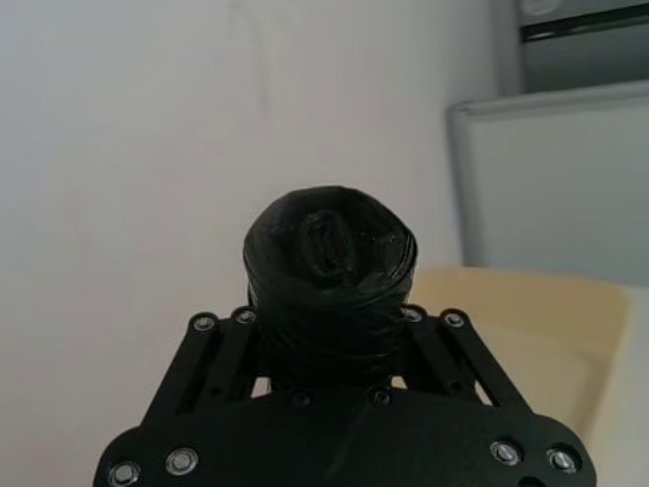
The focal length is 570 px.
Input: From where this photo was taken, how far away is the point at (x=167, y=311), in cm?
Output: 48.1 cm
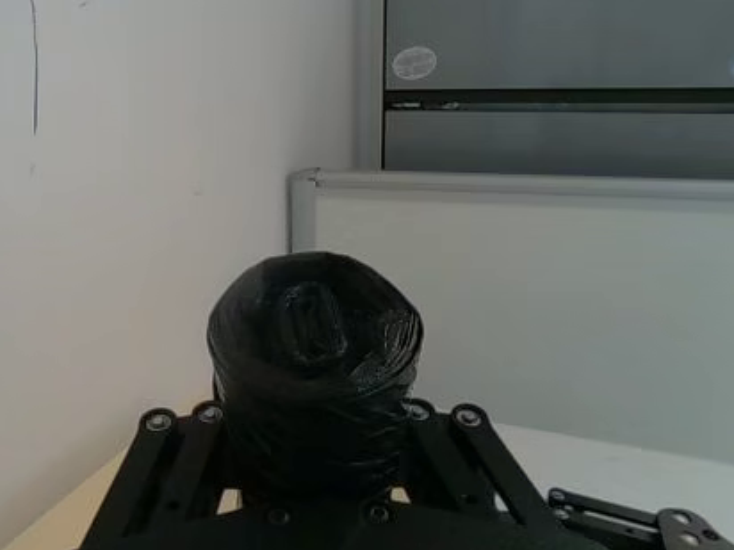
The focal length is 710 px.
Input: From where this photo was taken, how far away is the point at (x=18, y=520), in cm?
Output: 46.7 cm
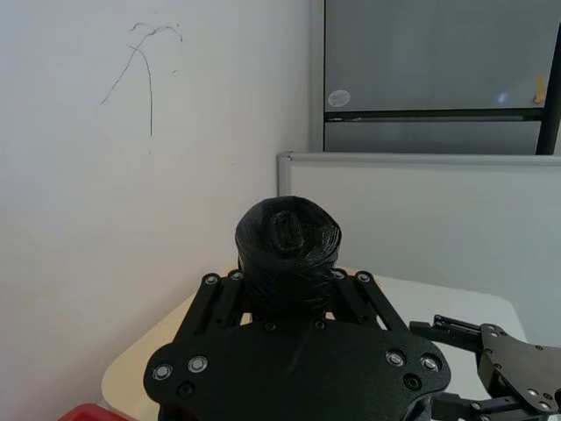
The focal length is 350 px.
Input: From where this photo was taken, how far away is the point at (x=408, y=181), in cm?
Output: 75.5 cm
